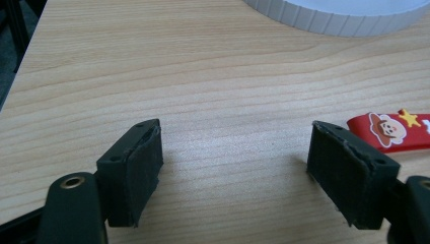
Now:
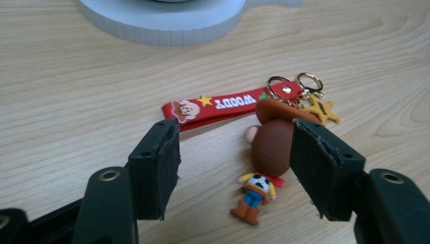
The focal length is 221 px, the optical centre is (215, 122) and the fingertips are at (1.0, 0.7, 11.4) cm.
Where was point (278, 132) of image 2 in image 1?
out of view
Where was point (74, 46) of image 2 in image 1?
[228, 26]
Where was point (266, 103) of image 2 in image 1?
out of view
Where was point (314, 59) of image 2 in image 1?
out of view
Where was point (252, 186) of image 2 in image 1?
out of view
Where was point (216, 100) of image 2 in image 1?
[424, 120]
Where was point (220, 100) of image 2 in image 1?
[429, 120]
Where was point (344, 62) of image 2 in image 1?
out of view
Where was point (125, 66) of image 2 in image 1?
[286, 56]
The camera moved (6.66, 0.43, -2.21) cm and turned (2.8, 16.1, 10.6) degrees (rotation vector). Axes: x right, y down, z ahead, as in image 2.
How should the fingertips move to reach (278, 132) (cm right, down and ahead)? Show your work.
Match in image 1: out of view, so can't triangulate
Depth by eye ≈ 11.4 cm
Right of the camera = (x - centre x) · depth / focal length = (278 - 215) · 11.4 / 221 = 3.2 cm
Down from the camera = (y - centre y) · depth / focal length = (132 - 122) · 11.4 / 221 = 0.5 cm
From the fingertips = (right, down, depth) - fingertips = (3.2, 0.5, 11.4) - (1.0, 0.7, 11.4) = (2.2, -0.2, 0.0) cm
If I closed now, would that point be between the fingertips? maybe
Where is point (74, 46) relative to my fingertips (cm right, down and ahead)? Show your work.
Match in image 1: (228, 26)
Lens distortion: small
With the camera's turn undone = (228, 26) rotated by (-2.8, -16.1, -10.6) degrees = (148, 41)
Shift in x = 148 - 74 = 74 px
Pixels from centre = 148 - 215 = -67 px
Depth = (focal length · move right - pixels from centre · move ahead) / shift = (221 · 6.66 - (-67) · (-2.21)) / 74 = (1471.86 - 148.07) / 74 = 1323.79 / 74 = 17.9 cm
Right of the camera ≈ -11.6 cm
Down from the camera ≈ -6.2 cm
From the fingertips = (right, down, depth) - fingertips = (-11.6, -6.2, 17.9) - (1.0, 0.7, 11.4) = (-12.6, -6.9, 6.5) cm
If I closed now, would that point be between the fingertips? no
